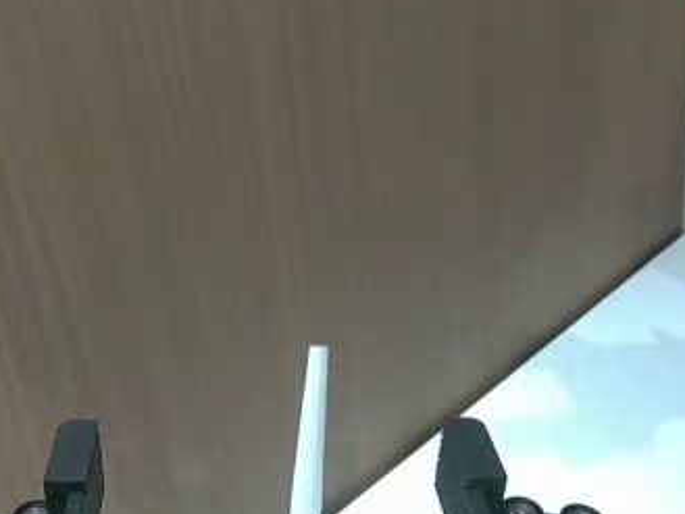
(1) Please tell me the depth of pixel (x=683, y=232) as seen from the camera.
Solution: approx. 29.3 inches
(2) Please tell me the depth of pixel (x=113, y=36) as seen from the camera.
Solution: approx. 11.7 inches
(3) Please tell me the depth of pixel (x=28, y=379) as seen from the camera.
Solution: approx. 11.9 inches
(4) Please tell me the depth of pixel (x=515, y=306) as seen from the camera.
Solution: approx. 22.4 inches
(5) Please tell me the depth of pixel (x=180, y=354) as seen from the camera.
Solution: approx. 14.1 inches
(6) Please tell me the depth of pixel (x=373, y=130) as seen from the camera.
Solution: approx. 16.4 inches
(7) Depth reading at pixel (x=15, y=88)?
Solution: approx. 10.7 inches
